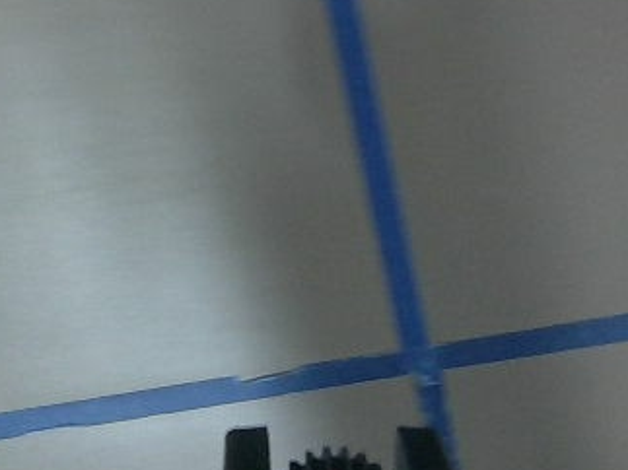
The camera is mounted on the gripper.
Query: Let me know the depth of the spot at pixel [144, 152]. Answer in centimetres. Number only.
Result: 28.9
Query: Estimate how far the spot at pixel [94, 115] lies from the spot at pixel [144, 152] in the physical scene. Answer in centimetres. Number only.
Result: 2.0
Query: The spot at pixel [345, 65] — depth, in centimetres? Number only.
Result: 28.1
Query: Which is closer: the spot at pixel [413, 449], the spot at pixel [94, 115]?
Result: spot at pixel [413, 449]
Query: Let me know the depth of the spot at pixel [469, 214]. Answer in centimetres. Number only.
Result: 29.8
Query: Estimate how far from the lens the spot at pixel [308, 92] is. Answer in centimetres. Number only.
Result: 28.4
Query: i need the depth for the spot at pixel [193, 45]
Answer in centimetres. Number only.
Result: 27.8
